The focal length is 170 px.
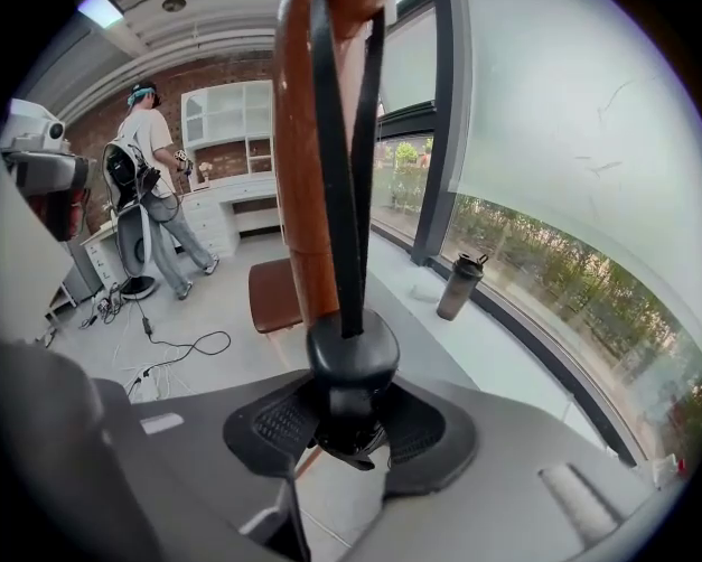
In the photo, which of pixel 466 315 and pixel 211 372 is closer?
pixel 466 315

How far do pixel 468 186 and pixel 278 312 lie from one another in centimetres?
84.8

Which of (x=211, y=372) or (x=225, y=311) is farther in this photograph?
(x=225, y=311)

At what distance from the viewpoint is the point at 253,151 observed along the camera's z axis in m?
1.592

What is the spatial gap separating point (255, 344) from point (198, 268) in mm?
1346

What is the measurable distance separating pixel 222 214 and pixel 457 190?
1.977 metres

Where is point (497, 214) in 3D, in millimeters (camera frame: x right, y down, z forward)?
(552, -255, 499)

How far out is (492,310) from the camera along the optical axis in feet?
1.708

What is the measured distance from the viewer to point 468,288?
433 mm

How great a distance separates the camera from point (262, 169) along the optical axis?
176.1 cm

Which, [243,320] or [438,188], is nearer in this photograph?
[438,188]

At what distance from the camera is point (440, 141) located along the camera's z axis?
0.509 metres

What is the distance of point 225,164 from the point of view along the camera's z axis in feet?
5.207

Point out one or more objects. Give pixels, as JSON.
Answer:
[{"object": "person", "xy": [144, 197]}]

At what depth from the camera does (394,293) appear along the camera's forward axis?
0.623m

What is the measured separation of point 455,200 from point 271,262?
86.4 centimetres

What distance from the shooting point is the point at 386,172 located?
1048mm

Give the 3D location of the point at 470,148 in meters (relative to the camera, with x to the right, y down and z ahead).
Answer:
(0.476, -0.534, 0.494)
